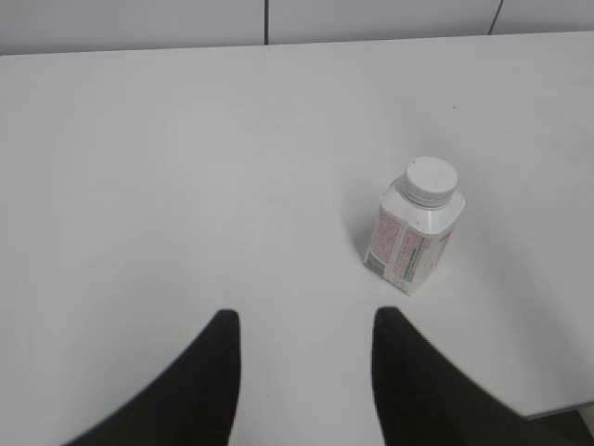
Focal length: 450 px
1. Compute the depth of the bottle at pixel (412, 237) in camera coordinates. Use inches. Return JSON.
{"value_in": 13.4}
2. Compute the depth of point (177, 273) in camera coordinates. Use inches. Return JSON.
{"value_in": 16.0}
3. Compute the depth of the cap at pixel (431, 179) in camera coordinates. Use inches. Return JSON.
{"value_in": 12.7}
